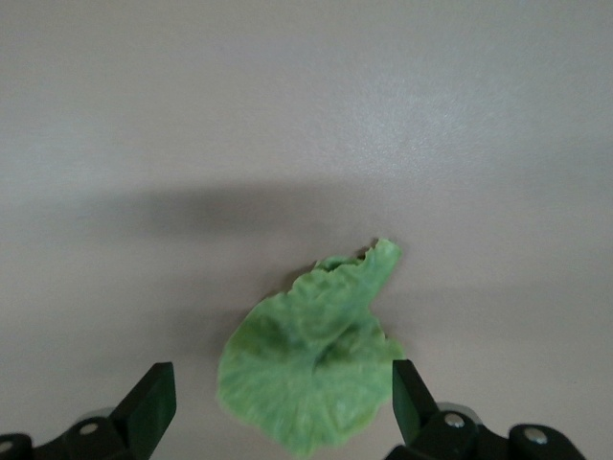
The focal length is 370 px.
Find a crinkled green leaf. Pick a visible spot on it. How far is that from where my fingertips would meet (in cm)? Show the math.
Where the fingertips would meet: pixel (284, 366), depth ≈ 16.4 cm
Crinkled green leaf: pixel (305, 376), depth ≈ 23.7 cm
Ahead = object depth - fingertip depth = 23.7 - 16.4 = 7.3 cm
Right of the fingertips ≈ 0.8 cm
Down from the fingertips ≈ 3.3 cm
Distance = √(ahead² + right² + down²) = √(7.3² + 0.8² + 3.3²) = 8.1 cm
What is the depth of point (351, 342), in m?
0.23
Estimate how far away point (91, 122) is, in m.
0.22
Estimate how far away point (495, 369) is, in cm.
24.1
